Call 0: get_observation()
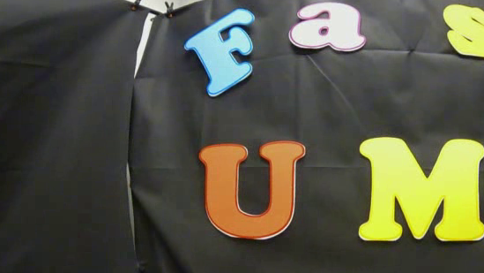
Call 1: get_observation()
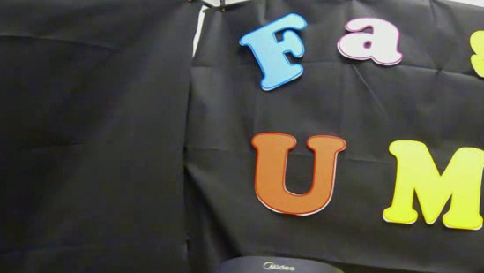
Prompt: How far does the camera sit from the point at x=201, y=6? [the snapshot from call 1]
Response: 109 centimeters

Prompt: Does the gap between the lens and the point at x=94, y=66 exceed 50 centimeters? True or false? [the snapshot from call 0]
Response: True

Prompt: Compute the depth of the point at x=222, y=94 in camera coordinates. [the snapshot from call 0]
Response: 86 centimeters

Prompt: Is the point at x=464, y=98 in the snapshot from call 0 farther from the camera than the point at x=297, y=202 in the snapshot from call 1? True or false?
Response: False

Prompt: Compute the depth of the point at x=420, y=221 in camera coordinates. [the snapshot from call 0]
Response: 54 centimeters

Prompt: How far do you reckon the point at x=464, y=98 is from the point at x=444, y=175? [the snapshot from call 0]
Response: 25 centimeters

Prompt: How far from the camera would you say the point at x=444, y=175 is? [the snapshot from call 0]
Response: 56 centimeters

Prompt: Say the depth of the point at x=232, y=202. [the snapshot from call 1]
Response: 93 centimeters

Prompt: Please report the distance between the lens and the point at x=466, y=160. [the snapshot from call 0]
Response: 54 centimeters

